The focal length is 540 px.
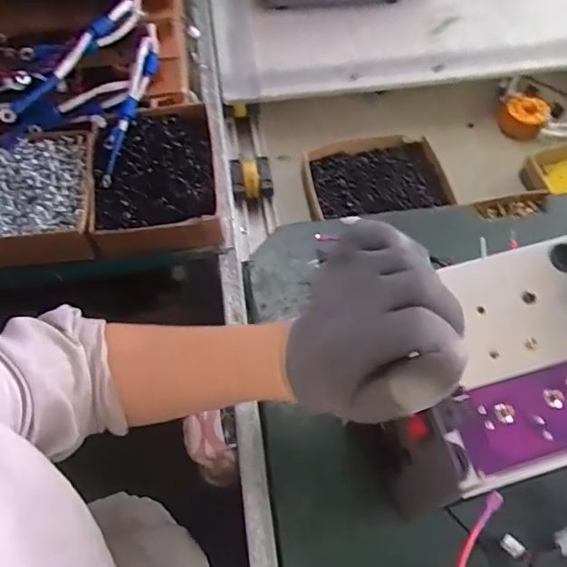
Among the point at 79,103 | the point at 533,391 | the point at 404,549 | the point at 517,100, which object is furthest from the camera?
the point at 517,100

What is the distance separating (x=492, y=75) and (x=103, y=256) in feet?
1.877

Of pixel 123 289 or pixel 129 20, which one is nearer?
pixel 129 20

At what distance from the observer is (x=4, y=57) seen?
1.786 feet

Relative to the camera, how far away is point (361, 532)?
0.429 metres

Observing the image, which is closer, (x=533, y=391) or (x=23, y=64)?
(x=533, y=391)

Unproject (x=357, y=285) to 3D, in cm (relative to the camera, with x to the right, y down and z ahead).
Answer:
(4.1, 0.1, 29.7)

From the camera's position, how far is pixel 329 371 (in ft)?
0.996

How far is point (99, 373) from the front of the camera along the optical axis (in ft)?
1.316

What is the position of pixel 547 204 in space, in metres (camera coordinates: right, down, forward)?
(0.296, -0.089, 0.600)

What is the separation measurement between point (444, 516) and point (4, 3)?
1.942ft

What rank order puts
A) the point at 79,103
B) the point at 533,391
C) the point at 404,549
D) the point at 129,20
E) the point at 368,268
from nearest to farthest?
the point at 368,268 < the point at 533,391 < the point at 404,549 < the point at 129,20 < the point at 79,103

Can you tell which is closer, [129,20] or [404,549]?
[404,549]

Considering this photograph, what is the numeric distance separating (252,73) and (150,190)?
293 millimetres

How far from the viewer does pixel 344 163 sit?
2.330 feet

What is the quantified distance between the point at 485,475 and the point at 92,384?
27.9cm

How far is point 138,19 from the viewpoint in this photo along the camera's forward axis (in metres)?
0.533

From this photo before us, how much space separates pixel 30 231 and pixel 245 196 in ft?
0.825

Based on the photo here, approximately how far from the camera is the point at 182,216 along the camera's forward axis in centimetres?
55.4

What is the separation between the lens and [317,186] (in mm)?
695

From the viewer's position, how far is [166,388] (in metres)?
0.421

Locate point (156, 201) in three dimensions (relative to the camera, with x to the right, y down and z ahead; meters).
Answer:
(-0.134, -0.087, 0.566)

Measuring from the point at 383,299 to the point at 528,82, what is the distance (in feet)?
2.169
